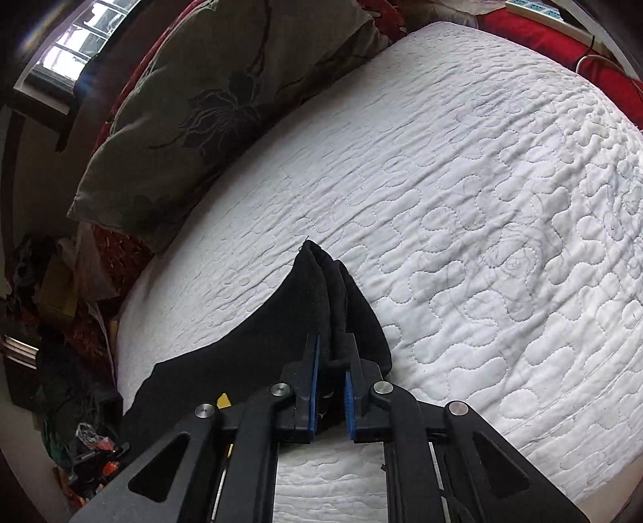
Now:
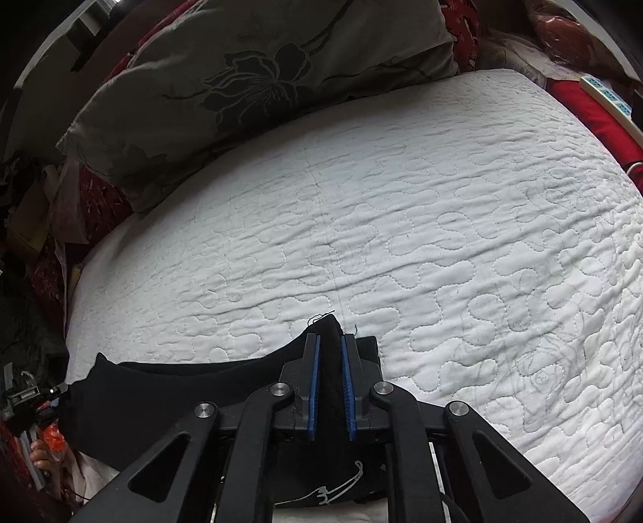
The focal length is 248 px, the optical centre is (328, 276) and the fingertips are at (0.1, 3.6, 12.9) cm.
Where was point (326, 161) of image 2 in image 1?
[291, 158]
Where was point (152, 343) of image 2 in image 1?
[189, 344]
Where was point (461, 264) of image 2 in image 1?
[408, 193]
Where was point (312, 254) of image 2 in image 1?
[294, 228]
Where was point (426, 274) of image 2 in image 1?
[381, 211]
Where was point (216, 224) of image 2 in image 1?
[221, 234]
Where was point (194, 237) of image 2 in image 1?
[206, 250]
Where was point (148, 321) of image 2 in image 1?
[183, 329]
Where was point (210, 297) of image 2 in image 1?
[227, 289]
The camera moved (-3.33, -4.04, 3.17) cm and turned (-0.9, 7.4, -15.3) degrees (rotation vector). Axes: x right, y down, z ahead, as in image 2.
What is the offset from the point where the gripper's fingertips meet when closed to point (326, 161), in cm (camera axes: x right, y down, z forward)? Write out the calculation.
In image 1: (291, 158)
Lens distortion: small
Without the rotation = (291, 158) rotated by (0.9, -7.4, 15.3) degrees = (292, 141)
Disparity in x = 292 - 326 = -34 px
Pixels from centre = 292 - 328 = -36 px
Depth = (focal length * move right - pixels from centre * move ahead) / disparity = (248 * (-3.33) - (-36) * 3.17) / (-34) = (-825.84 - (-114.12)) / (-34) = -711.72 / (-34) = 20.9 cm
Right of the camera ~ -0.1 cm
Down from the camera ~ -10.5 cm
From the fingertips = (right, down, depth) - fingertips = (-0.1, -10.5, 20.9) - (0.1, 3.6, 12.9) = (-0.2, -14.1, 8.0) cm
Between the fingers? no
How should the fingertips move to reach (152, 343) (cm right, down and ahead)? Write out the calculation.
In image 1: (189, 344)
Lens distortion: too large to triangulate
Estimated depth ~ 19.8 cm
Right of the camera ~ -17.7 cm
Down from the camera ~ 6.7 cm
From the fingertips = (right, down, depth) - fingertips = (-17.7, 6.7, 19.8) - (0.1, 3.6, 12.9) = (-17.8, 3.1, 6.9) cm
Between the fingers? no
